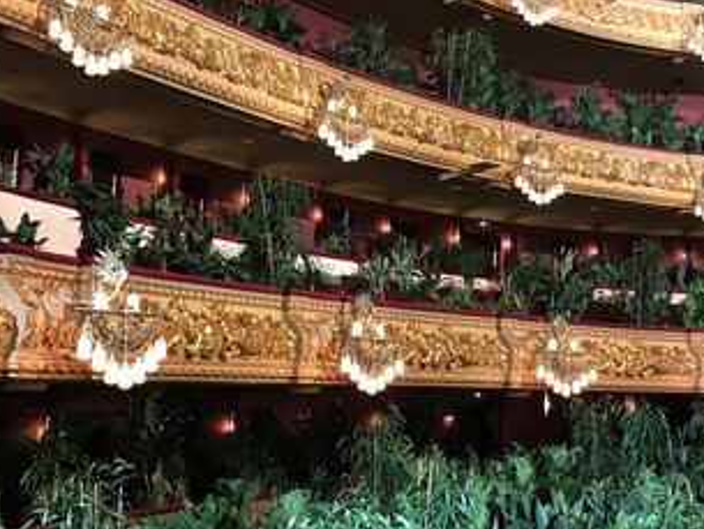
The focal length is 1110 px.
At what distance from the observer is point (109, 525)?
8950mm

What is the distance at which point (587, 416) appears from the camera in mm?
17750

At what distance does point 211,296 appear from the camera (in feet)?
42.7

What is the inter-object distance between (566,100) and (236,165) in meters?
10.3

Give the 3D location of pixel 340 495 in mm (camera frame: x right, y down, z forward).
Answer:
(-110, 2432, 11937)

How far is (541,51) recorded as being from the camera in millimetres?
23775

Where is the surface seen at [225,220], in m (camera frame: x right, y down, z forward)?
(-1.86, -0.66, 16.65)

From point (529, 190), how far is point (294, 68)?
17.9ft

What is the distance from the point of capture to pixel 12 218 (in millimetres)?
12579

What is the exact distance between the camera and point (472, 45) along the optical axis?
1995cm

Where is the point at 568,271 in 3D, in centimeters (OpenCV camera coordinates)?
(415, 14, 2103)

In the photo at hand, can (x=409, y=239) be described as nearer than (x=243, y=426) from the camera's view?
No

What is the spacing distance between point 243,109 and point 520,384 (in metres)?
6.69

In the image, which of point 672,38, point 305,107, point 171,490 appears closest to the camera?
point 171,490

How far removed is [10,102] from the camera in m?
14.6

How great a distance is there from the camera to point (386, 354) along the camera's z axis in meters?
15.1

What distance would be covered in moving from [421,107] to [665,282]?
718 cm

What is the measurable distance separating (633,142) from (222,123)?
424 inches

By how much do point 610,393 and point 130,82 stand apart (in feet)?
40.3

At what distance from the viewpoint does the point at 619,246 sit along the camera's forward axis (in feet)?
85.1

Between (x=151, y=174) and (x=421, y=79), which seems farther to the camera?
(x=421, y=79)

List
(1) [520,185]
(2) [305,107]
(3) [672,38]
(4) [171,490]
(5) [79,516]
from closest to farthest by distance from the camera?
(5) [79,516], (4) [171,490], (2) [305,107], (1) [520,185], (3) [672,38]

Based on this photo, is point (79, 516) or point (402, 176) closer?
point (79, 516)
